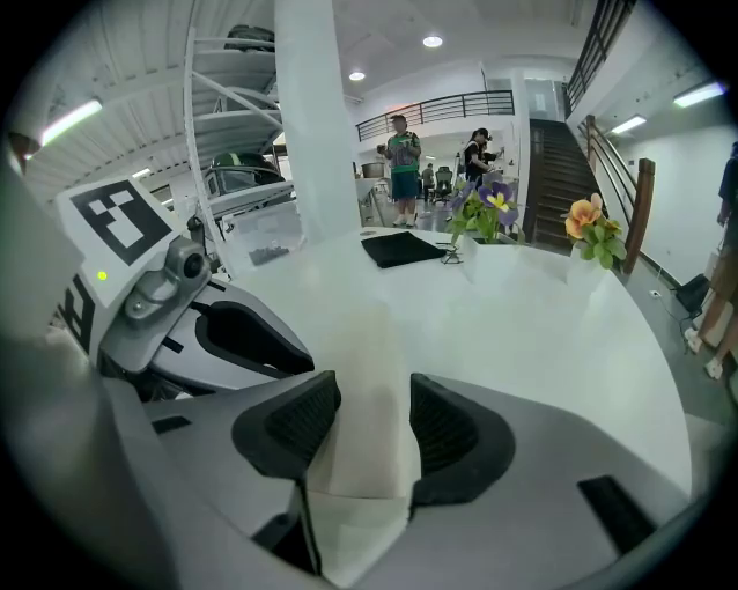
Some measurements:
Input: what is distance of the spot at (255, 251) to the camera
Use inches. Roughly is fine.
Output: I'd say 39 inches.
Input: what is distance of the spot at (444, 272) to the camera
Use inches. Roughly is fine.
Output: I'd say 12 inches.
Input: what is distance of the spot at (349, 323) to the camera
Use inches. Roughly is fine.
Output: I'd say 9 inches.
Input: what is distance of the spot at (314, 413) to the camera
Use inches. Roughly is fine.
Output: I'd say 3 inches.
Input: what is distance of the spot at (318, 420) to the camera
Use inches. Roughly is fine.
Output: I'd say 3 inches.
Input: what is distance of the spot at (426, 295) to the camera
Use inches. Roughly is fine.
Output: I'd say 10 inches.
Input: depth from camera for the spot at (493, 348)
Use inches. Roughly is fine.
Output: Maybe 6 inches.
Input: Tell me how far it is between the spot at (349, 323) and the spot at (444, 272). Use inches. Roughly is fine.
Output: ~7 inches
